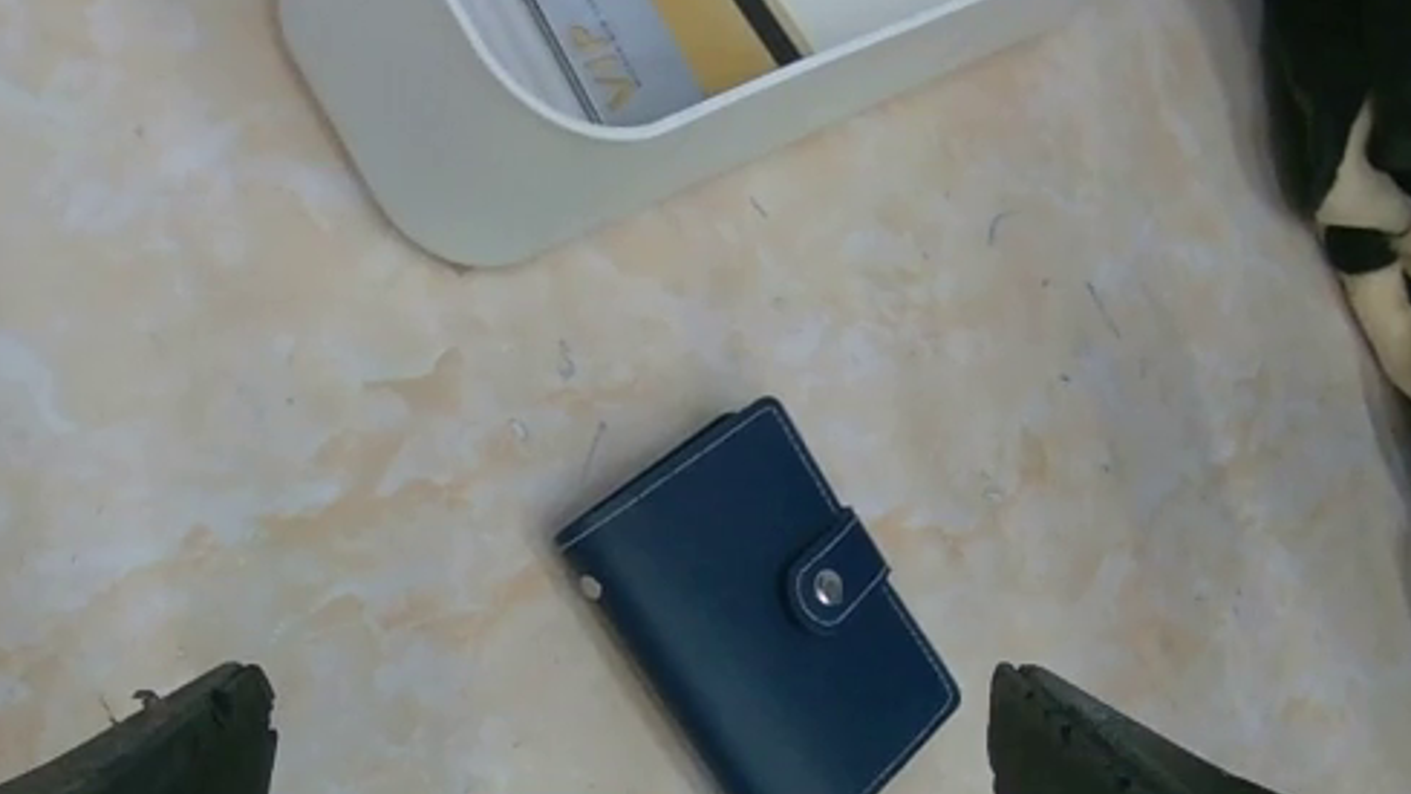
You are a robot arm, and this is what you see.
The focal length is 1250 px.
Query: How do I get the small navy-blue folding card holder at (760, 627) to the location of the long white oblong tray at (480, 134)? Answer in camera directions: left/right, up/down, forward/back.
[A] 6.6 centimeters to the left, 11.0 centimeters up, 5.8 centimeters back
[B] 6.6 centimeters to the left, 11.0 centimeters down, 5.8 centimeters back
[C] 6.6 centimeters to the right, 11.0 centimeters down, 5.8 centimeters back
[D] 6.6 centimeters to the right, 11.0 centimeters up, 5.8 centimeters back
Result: [A] 6.6 centimeters to the left, 11.0 centimeters up, 5.8 centimeters back
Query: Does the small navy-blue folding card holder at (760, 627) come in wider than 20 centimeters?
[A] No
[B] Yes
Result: [A] No
